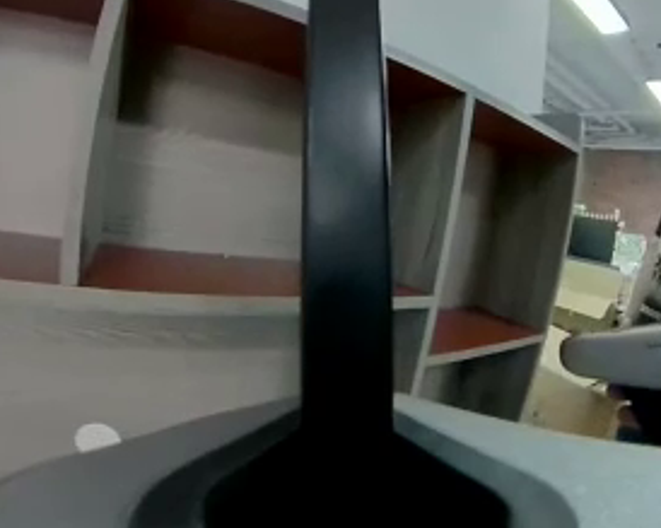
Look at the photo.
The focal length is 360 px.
the spot at pixel (481, 179) range from camera - 21 inches
the spot at pixel (635, 355) camera depth - 6 inches
the spot at pixel (524, 372) range from camera - 20 inches
the spot at pixel (244, 157) depth from viewpoint - 14 inches
